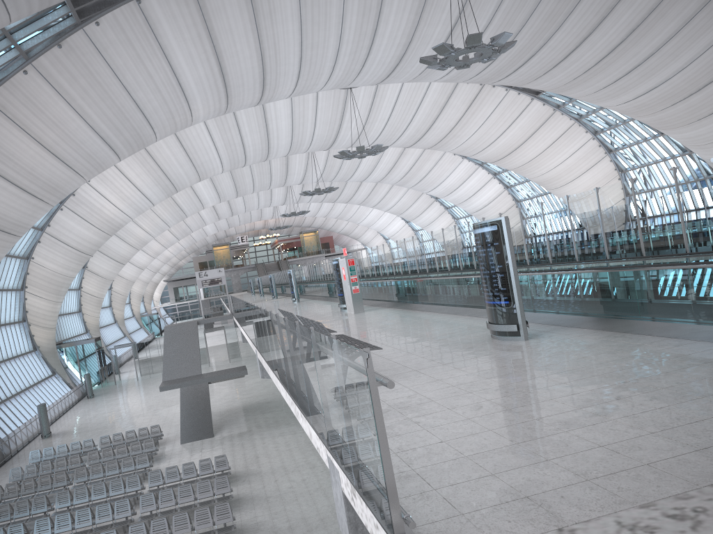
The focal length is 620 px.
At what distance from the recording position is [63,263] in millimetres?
45158

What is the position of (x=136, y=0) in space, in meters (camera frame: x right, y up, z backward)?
(-8.42, 10.24, -23.68)

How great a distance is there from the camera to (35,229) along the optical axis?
4060cm

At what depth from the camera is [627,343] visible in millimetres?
7754

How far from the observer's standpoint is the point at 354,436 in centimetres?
399

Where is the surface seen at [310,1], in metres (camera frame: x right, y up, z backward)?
(-2.02, 11.61, -26.91)

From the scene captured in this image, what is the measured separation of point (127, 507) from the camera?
18622 millimetres

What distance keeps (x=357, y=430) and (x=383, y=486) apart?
52 centimetres

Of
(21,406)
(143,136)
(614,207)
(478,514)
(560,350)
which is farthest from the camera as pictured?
(21,406)

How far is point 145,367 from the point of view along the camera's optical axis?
5153cm

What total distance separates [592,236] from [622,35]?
86.0ft

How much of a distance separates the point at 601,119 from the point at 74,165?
3882 centimetres

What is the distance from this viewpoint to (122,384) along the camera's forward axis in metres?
50.7

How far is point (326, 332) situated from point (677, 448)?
4.44m

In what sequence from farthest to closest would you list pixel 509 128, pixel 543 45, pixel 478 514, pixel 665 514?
pixel 509 128 → pixel 543 45 → pixel 478 514 → pixel 665 514

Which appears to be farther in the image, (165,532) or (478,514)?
(165,532)

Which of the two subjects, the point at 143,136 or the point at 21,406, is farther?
the point at 21,406

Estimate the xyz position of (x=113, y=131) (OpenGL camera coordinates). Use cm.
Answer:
(-1128, 628, -2862)

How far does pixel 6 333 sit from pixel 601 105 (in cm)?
4177

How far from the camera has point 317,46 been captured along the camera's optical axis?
1168 inches

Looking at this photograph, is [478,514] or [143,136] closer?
[478,514]

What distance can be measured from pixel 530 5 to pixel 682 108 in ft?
45.0

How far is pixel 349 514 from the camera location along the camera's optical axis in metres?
5.02
